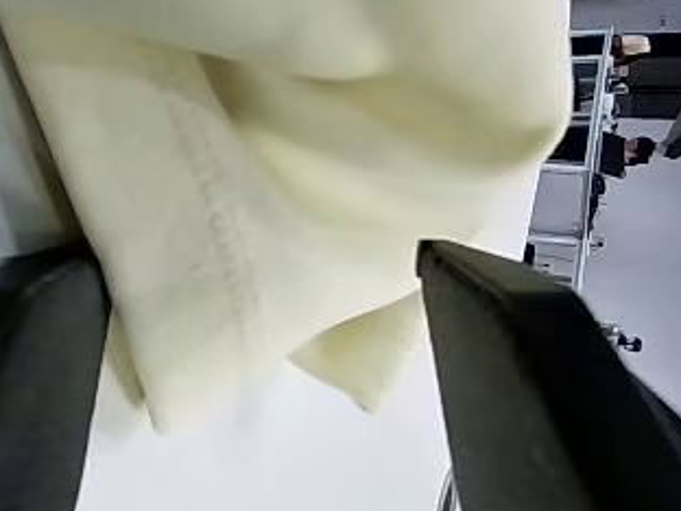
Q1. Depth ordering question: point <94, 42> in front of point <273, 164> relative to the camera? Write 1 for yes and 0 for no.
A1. 1

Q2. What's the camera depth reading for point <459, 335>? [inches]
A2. Approx. 3.4 inches

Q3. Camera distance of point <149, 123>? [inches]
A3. Approx. 3.3 inches

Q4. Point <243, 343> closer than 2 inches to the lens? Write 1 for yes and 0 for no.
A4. 0

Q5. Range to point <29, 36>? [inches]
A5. Approx. 2.9 inches

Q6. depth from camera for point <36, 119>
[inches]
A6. Approx. 3.1 inches

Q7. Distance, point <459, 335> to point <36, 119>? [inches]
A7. Approx. 2.4 inches

